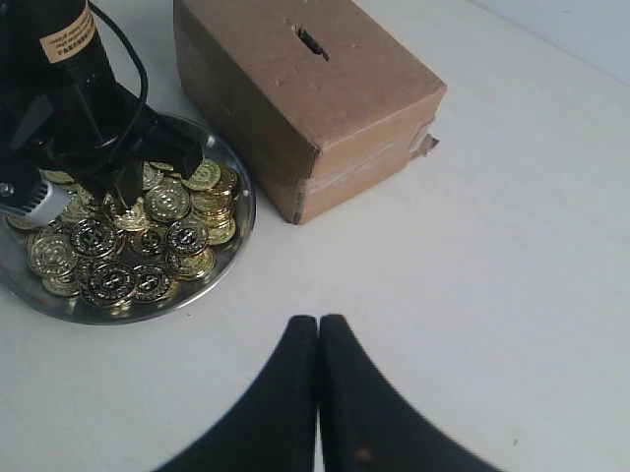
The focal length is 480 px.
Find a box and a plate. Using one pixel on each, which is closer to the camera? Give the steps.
Box: pixel (306, 88), depth ≈ 35.5 cm
Plate: pixel (241, 226), depth ≈ 39.2 cm
Depths: 35.5 < 39.2
Closer to the camera: box
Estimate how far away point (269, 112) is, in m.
0.353
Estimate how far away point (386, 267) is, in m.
0.406
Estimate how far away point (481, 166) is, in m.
0.484
